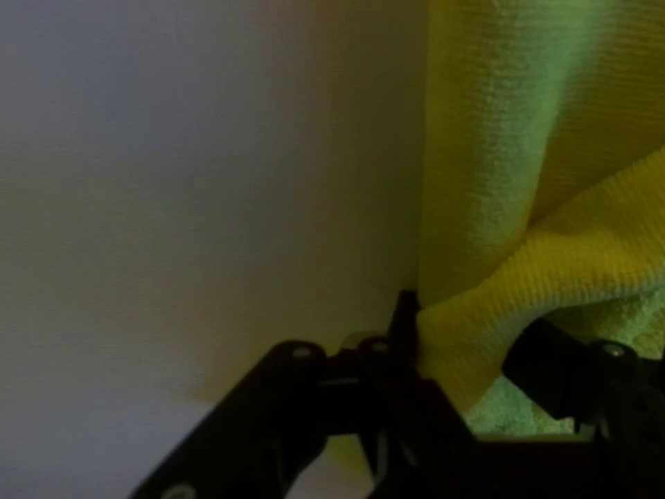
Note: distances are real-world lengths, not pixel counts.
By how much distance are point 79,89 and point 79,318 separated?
8.2cm

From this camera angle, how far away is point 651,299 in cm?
14.1

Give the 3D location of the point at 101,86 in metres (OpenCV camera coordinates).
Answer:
(-0.056, -0.040, 0.128)

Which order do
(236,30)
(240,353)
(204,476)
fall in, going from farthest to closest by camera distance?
1. (240,353)
2. (236,30)
3. (204,476)

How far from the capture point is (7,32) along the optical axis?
12.2 centimetres

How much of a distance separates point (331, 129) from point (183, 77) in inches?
1.49

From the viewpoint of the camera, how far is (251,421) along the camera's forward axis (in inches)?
3.87

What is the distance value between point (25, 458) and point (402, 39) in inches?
9.17

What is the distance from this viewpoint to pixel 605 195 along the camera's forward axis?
0.131 meters

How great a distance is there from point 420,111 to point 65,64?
8.7 centimetres

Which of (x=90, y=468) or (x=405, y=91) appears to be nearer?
(x=405, y=91)

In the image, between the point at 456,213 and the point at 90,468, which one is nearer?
the point at 456,213

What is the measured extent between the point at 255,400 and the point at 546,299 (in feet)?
0.254

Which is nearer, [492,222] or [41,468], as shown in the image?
[492,222]

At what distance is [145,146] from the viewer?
137 millimetres

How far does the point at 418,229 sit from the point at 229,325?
7.3cm

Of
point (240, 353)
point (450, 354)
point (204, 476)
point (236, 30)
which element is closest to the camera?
point (204, 476)

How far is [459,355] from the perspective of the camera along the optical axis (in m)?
0.138

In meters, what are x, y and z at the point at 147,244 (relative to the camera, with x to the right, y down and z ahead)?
(-0.055, -0.002, 0.157)

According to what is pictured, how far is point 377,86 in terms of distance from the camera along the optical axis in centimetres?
12.5

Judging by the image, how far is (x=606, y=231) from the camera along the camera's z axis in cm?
13.1

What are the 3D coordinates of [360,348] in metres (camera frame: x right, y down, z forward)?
(0.007, 0.024, 0.125)

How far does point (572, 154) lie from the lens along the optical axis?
0.129 meters
